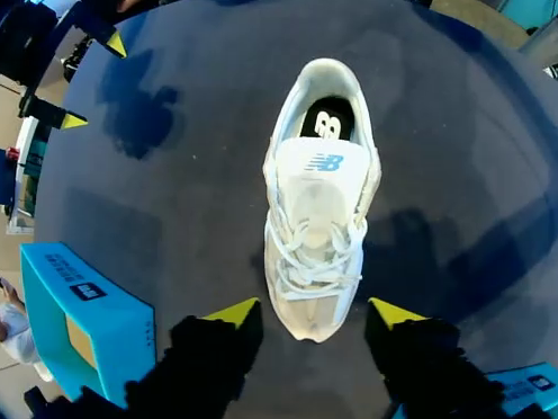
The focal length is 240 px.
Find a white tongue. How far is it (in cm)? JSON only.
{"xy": [321, 171], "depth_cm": 18.0}
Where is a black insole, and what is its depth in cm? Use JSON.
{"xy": [329, 112], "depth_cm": 23.5}
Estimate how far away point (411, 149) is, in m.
0.286
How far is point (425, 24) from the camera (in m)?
0.297
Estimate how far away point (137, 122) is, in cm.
31.6
